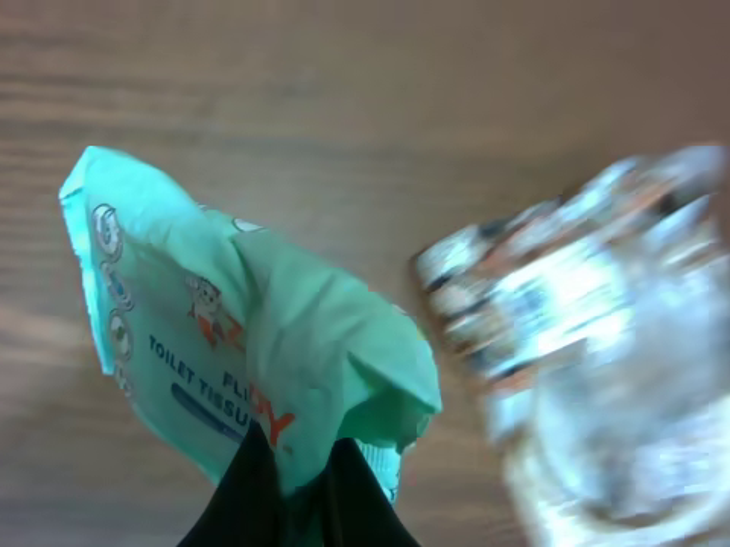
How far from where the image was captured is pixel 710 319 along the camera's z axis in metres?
0.298

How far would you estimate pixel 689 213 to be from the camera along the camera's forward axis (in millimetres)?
317

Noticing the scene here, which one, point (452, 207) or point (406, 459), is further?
point (452, 207)

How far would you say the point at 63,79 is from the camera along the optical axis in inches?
7.86

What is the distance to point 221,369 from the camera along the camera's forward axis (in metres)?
0.098

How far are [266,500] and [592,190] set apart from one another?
0.275 meters

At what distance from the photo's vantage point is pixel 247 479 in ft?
0.225

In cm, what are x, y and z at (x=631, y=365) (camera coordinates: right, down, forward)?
(13.8, 4.8, 27.1)

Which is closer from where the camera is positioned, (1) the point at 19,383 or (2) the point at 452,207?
(1) the point at 19,383

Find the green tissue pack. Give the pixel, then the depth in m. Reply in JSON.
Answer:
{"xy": [234, 342], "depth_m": 0.093}

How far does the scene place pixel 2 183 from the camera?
0.608 ft

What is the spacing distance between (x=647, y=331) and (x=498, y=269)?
0.090 meters

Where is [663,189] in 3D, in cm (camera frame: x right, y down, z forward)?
(17.9, -5.1, 31.6)

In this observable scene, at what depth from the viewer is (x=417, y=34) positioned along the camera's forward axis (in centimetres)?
27.0

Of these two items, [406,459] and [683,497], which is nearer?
[406,459]

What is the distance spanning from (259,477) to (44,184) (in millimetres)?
182

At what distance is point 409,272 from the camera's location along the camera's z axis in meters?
0.247

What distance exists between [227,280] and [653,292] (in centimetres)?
26.5
